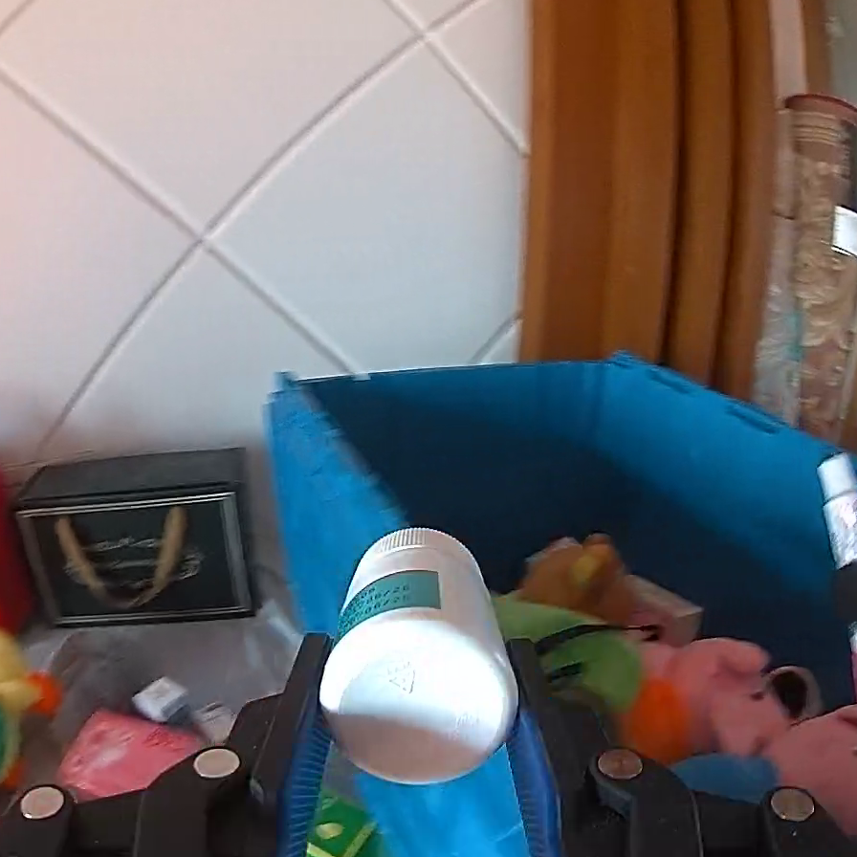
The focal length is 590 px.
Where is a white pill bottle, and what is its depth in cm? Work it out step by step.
Position in the image: (420, 653)
Edge pixels: (320, 686), (500, 632)
Size in pixels = sqrt((500 - 320)**2 + (686 - 632)**2) = 188 px
True size ~ 3.3 cm
Depth = focal length * true size / size in pixels = 590 * 3.3 / 188 = 10.4 cm
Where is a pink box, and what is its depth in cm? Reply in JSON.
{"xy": [125, 742], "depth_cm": 43.7}
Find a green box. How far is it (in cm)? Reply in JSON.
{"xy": [343, 839], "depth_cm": 37.3}
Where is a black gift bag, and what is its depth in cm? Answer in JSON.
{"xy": [138, 545], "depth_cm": 60.7}
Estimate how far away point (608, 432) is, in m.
0.663
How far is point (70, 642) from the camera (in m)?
0.532
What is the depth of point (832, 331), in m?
0.928
